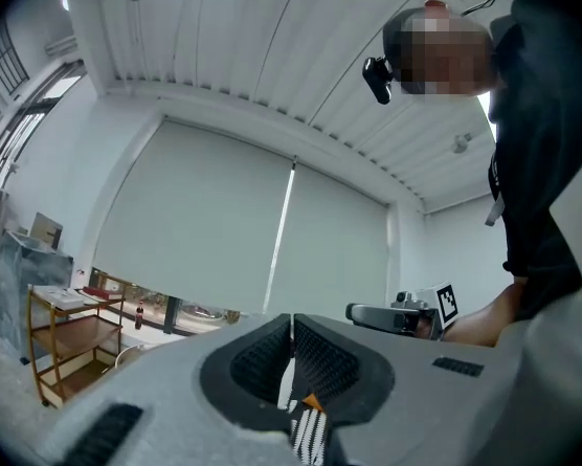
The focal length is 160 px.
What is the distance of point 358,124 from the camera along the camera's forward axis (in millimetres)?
1568

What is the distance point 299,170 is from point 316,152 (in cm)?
31.2

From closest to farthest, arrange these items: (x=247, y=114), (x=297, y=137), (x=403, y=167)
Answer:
1. (x=247, y=114)
2. (x=297, y=137)
3. (x=403, y=167)

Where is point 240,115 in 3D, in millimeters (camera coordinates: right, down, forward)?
(-560, -1307, 1472)

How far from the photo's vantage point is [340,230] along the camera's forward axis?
194.9cm

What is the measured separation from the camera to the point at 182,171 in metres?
1.351

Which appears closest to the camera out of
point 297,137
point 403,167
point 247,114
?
point 247,114

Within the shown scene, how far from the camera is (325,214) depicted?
1.906m

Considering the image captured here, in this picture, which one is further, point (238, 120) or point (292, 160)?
point (292, 160)

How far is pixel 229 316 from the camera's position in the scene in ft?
4.524

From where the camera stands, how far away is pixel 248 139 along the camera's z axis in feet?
5.528

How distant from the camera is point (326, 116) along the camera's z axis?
1576 millimetres

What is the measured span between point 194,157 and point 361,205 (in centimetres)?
226.6

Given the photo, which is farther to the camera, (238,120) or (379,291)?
(379,291)

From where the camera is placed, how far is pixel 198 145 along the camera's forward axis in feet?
4.806

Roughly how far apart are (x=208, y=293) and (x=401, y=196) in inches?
119.98

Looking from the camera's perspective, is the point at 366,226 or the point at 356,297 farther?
the point at 366,226

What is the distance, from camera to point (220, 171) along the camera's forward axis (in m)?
1.507

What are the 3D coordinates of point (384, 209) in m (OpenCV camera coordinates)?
(1.610, -0.402, 2.462)

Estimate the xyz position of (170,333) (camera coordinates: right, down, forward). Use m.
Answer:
(-1.059, 0.876, 1.025)

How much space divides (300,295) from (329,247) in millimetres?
649

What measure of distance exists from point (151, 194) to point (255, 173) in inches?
43.06

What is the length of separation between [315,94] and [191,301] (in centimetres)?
233.7
